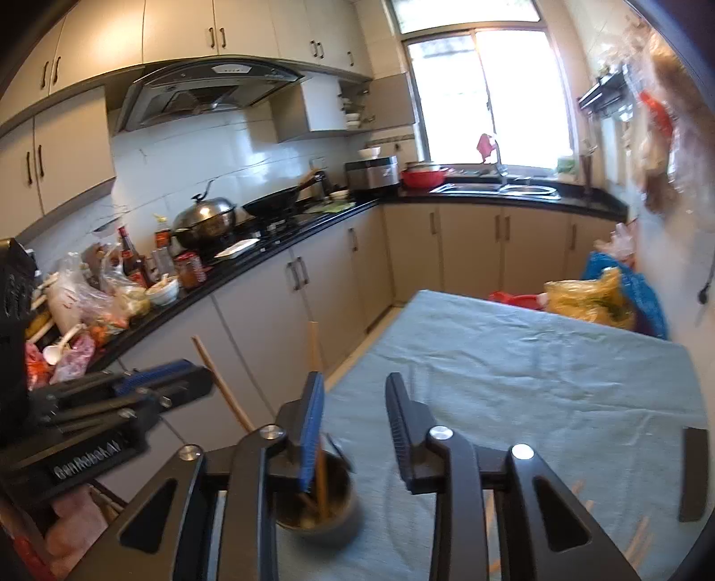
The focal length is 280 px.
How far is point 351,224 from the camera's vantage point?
1367 mm

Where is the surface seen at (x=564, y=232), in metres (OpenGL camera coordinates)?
(1.037, 0.371, -1.009)

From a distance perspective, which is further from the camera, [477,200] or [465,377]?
[477,200]

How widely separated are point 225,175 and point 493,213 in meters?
1.430

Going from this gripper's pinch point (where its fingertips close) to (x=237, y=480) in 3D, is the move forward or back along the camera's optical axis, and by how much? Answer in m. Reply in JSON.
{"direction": "back", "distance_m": 0.072}

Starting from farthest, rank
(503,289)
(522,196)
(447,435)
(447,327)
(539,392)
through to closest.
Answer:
1. (503,289)
2. (522,196)
3. (447,327)
4. (539,392)
5. (447,435)

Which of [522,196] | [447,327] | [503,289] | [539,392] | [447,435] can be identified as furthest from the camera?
[503,289]

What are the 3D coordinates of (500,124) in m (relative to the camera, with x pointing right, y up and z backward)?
(1.005, 1.253, -1.347)

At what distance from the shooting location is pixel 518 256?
123.0 cm

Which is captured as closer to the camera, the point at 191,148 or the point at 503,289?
the point at 191,148

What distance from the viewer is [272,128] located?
1412 mm

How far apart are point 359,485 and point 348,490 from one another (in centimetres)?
10.6

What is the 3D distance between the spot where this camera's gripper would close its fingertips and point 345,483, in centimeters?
13.0

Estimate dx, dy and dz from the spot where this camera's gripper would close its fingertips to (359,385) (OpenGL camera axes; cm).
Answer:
(1.0, -8.2, -27.9)

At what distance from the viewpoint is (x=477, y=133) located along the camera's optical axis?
59.23 inches

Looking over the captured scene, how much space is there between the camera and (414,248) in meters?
1.600

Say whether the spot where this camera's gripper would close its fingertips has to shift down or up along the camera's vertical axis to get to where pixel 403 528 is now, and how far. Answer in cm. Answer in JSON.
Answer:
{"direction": "down", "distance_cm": 19.3}

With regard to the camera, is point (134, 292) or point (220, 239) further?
point (220, 239)

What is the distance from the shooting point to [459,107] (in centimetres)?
146.2

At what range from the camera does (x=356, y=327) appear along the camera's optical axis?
5.213 ft

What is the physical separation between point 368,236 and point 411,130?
3.166 feet

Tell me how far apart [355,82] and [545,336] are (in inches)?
82.31

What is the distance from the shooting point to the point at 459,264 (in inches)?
58.22

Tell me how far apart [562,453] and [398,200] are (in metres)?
1.490

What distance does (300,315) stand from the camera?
1197 mm

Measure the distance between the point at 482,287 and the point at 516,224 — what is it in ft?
1.446

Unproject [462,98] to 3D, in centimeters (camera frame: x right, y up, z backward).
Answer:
(78.5, 149.3, -140.7)
